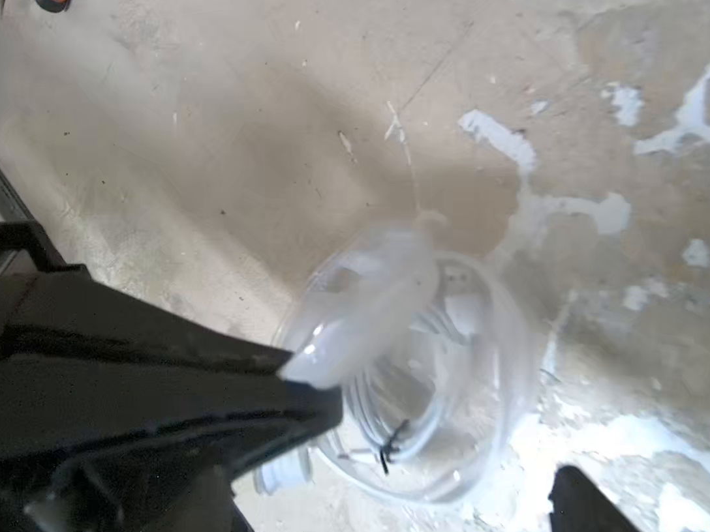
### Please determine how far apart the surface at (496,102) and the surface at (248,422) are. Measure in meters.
0.136 metres

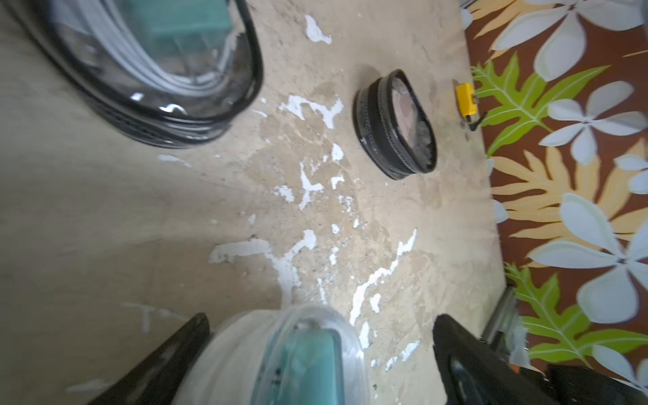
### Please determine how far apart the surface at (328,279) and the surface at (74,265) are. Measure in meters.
0.133 metres

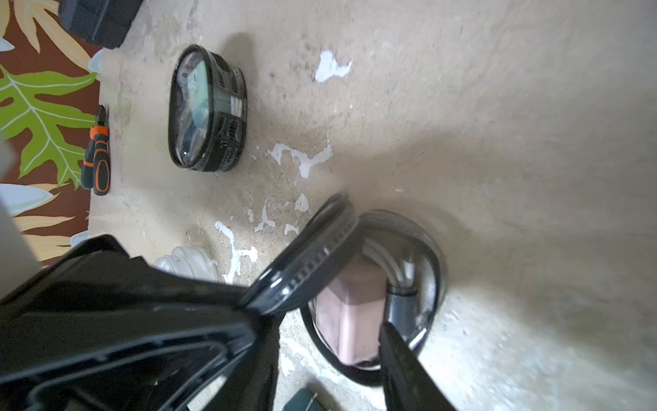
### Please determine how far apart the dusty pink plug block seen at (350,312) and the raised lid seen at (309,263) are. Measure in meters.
0.054 metres

